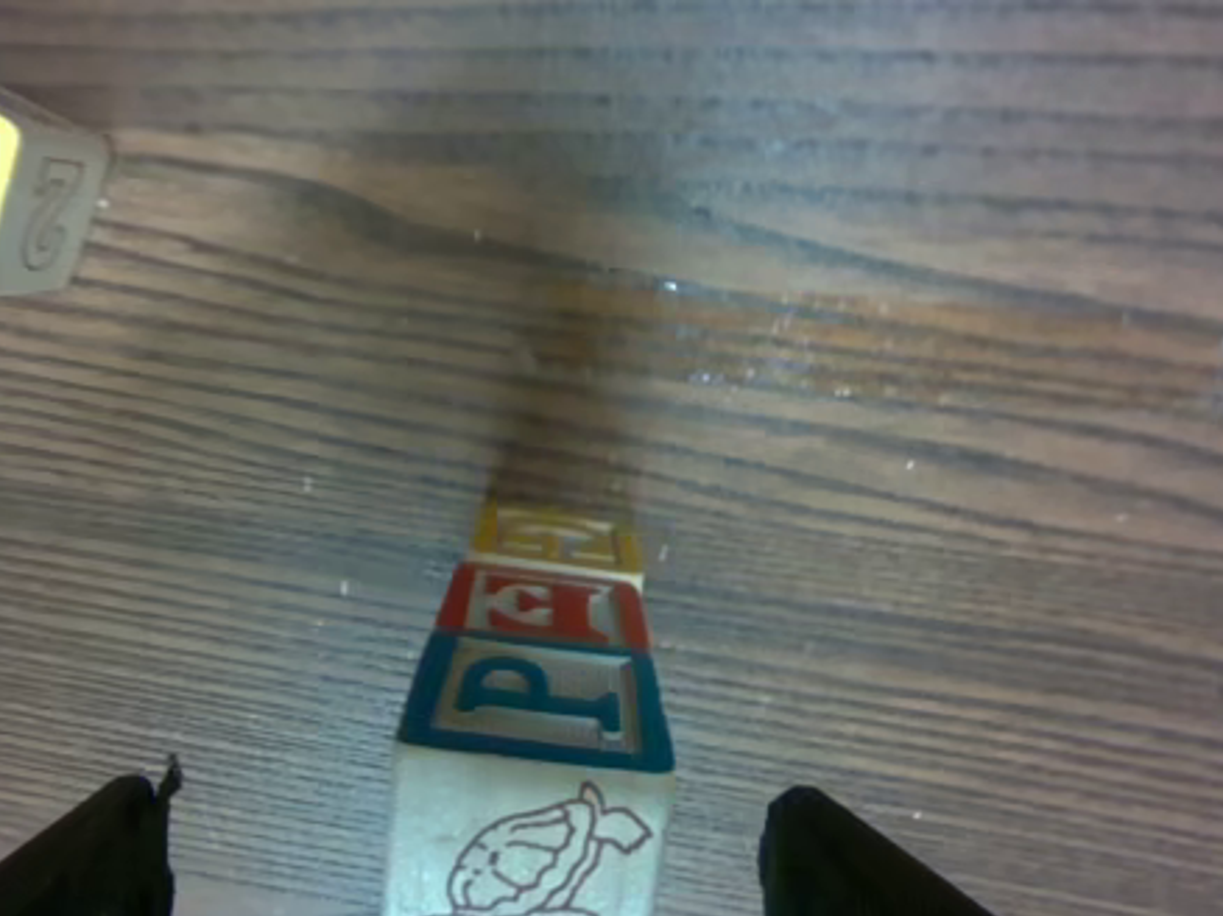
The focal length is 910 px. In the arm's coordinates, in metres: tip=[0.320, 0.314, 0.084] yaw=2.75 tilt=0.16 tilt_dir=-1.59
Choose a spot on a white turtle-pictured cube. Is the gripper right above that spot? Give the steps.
White turtle-pictured cube: pixel (534, 892)
Where the gripper would land: (486, 831)
Error right in the image ≈ 0.005 m
Error up in the image ≈ -0.007 m
Image right, in the arm's axes = (cos(yaw), sin(yaw)) = (cos(2.75), sin(2.75)) = (-0.924, 0.382)
Image up, in the arm's axes = (-sin(yaw), cos(yaw)) = (-0.382, -0.924)
Move = error right × image right + error up × image up = 0.005 × (-0.924, 0.382) + (-0.007) × (-0.382, -0.924) = (-0.002, 0.008) m
New position = tip + move = (0.320, 0.314) + (-0.002, 0.008) = (0.318, 0.322) m
Distance to move = √((-0.002)² + 0.008²) = 0.008 m
Lined up (within 0.02 m)? 0.008 < 0.02, so yes
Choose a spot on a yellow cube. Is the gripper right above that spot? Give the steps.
Yellow cube: pixel (557, 526)
Where the gripper would land: (486, 831)
Error right in the image ≈ 0.006 m
Error up in the image ≈ 0.008 m
Image right, in the arm's axes = (cos(yaw), sin(yaw)) = (cos(2.75), sin(2.75)) = (-0.924, 0.382)
Image up, in the arm's axes = (-sin(yaw), cos(yaw)) = (-0.382, -0.924)
Move = error right × image right + error up × image up = 0.006 × (-0.924, 0.382) + 0.008 × (-0.382, -0.924) = (-0.009, -0.005) m
New position = tip + move = (0.320, 0.314) + (-0.009, -0.005) = (0.311, 0.309) m
Distance to move = √((-0.009)² + (-0.005)²) = 0.010 m
Lined up (within 0.02 m)? 0.010 < 0.02, so yes
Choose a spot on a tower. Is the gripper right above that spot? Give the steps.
Tower: pixel (534, 755)
Where the gripper would land: (486, 831)
Error right in the image ≈ 0.004 m
Error up in the image ≈ 0.008 m
Image right, in the arm's axes = (cos(yaw), sin(yaw)) = (cos(2.75), sin(2.75)) = (-0.924, 0.382)
Image up, in the arm's axes = (-sin(yaw), cos(yaw)) = (-0.382, -0.924)
Move = error right × image right + error up × image up = 0.004 × (-0.924, 0.382) + 0.008 × (-0.382, -0.924) = (-0.007, -0.006) m
New position = tip + move = (0.320, 0.314) + (-0.007, -0.006) = (0.313, 0.308) m
Distance to move = √((-0.007)² + (-0.006)²) = 0.009 m
Lined up (within 0.02 m)? 0.009 < 0.02, so yes
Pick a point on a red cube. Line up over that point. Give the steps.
Red cube: pixel (548, 604)
Where the gripper would land: (486, 831)
Error right in the image ≈ 0.005 m
Error up in the image ≈ 0.008 m
Image right, in the arm's axes = (cos(yaw), sin(yaw)) = (cos(2.75), sin(2.75)) = (-0.924, 0.382)
Image up, in the arm's axes = (-sin(yaw), cos(yaw)) = (-0.382, -0.924)
Move = error right × image right + error up × image up = 0.005 × (-0.924, 0.382) + 0.008 × (-0.382, -0.924) = (-0.008, -0.005) m
New position = tip + move = (0.320, 0.314) + (-0.008, -0.005) = (0.312, 0.309) m
Distance to move = √((-0.008)² + (-0.005)²) = 0.009 m
Lined up already (within 0.02 m)? 0.009 < 0.02, so yes
